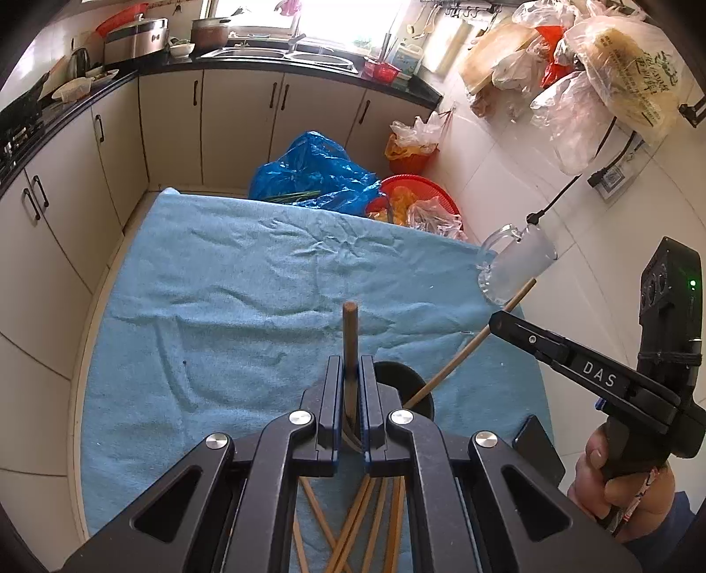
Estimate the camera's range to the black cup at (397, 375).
0.227 metres
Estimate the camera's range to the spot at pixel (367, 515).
0.220 metres
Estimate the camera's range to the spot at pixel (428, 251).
0.474 metres
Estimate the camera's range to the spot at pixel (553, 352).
0.119 metres
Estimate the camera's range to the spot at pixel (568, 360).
0.107 metres
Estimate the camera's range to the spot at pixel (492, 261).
0.455 metres
